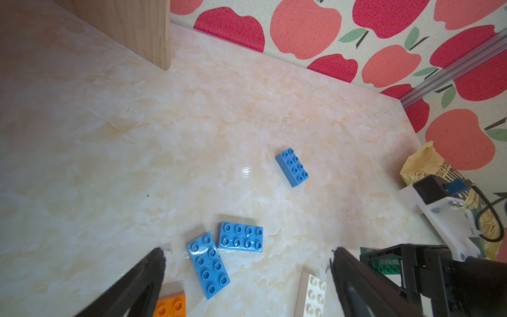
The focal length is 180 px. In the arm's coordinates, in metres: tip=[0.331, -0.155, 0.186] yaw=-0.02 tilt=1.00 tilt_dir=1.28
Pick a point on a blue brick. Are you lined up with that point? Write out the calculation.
Blue brick: pixel (205, 256)
Where the gripper would land if it went straight down: (204, 253)
Offset right in the image ≈ 0.001 m
Offset up in the image ≈ -0.003 m
Image right, in the arm's axes = (cos(yaw), sin(yaw)) = (cos(-0.02), sin(-0.02)) = (1.000, -0.020)
Image up, in the arm's axes = (-sin(yaw), cos(yaw)) = (0.020, 1.000)
Move = offset right × image right + offset up × image up = 0.001 × (1.000, -0.020) + (-0.003) × (0.020, 1.000) = (0.001, -0.003) m
New position = tip + move = (0.331, -0.155) + (0.001, -0.003) = (0.332, -0.158) m
Distance to move = √(0.001² + (-0.003)²) = 0.003 m
Lined up (within 0.02 m)? 0.003 < 0.02, so yes
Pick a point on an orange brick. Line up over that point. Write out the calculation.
Orange brick: pixel (171, 305)
Where the gripper would land if it went straight down: (204, 253)
Offset right in the image ≈ -0.029 m
Offset up in the image ≈ -0.047 m
Image right, in the arm's axes = (cos(yaw), sin(yaw)) = (cos(-0.02), sin(-0.02)) = (1.000, -0.020)
Image up, in the arm's axes = (-sin(yaw), cos(yaw)) = (0.020, 1.000)
Move = offset right × image right + offset up × image up = -0.029 × (1.000, -0.020) + (-0.047) × (0.020, 1.000) = (-0.030, -0.046) m
New position = tip + move = (0.331, -0.155) + (-0.030, -0.046) = (0.301, -0.201) m
Distance to move = √((-0.030)² + (-0.046)²) = 0.055 m
Lined up already (within 0.02 m)? 0.055 ≥ 0.02, so no
